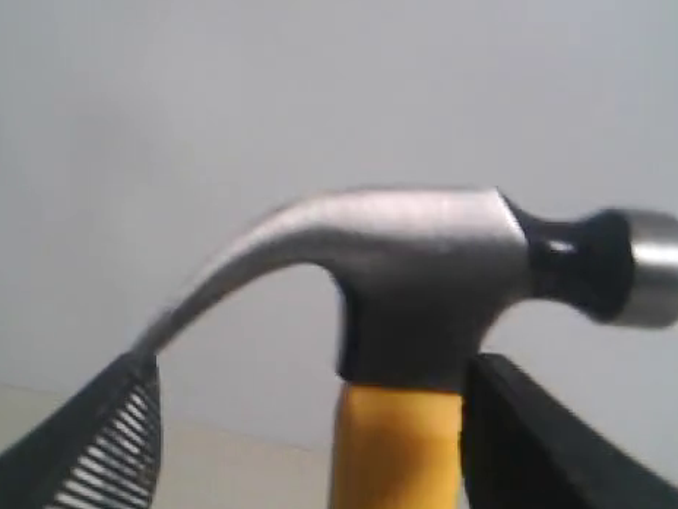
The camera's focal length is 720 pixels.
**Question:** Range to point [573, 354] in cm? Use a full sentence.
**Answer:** From the viewpoint of this photo, point [573, 354] is 53.6cm away.

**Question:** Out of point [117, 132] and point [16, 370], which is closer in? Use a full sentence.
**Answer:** Between point [16, 370] and point [117, 132], the nearer to the camera turns out to be point [117, 132].

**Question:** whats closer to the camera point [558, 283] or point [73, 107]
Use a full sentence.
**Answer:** Between point [558, 283] and point [73, 107], the one closer to the camera is point [558, 283].

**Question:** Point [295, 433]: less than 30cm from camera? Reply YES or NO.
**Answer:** NO

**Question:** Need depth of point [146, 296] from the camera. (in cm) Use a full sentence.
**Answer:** Point [146, 296] appears at a camera distance of 71.7cm.

